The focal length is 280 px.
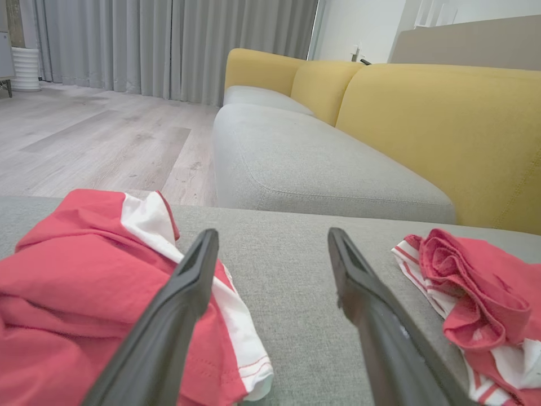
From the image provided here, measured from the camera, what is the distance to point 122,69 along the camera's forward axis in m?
3.074

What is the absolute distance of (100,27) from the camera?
287.8cm

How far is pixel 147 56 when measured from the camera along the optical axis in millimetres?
3065

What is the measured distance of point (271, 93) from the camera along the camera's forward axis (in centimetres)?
230.5

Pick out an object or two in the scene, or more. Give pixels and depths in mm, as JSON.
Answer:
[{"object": "crumpled garment", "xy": [110, 274], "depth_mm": 141}, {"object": "yellow backrest", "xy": [474, 129], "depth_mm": 721}, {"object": "wooden floor", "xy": [51, 135], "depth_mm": 1531}]

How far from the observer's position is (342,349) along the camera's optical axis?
182mm

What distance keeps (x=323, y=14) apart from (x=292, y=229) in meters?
3.279

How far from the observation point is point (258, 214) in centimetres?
36.9

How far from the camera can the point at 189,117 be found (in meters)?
2.582

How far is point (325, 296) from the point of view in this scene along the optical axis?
226mm

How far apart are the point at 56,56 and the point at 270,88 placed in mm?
2351

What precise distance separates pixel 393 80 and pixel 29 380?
1305mm

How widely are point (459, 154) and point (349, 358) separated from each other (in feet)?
2.570

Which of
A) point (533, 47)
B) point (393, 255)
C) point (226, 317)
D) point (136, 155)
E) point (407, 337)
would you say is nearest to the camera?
point (407, 337)

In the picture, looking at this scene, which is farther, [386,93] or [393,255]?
[386,93]

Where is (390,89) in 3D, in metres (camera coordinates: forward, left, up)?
(1.117, -0.483, 0.454)

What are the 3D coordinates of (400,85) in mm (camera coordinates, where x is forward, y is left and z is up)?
(1058, -497, 446)

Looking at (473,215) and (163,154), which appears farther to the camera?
(163,154)
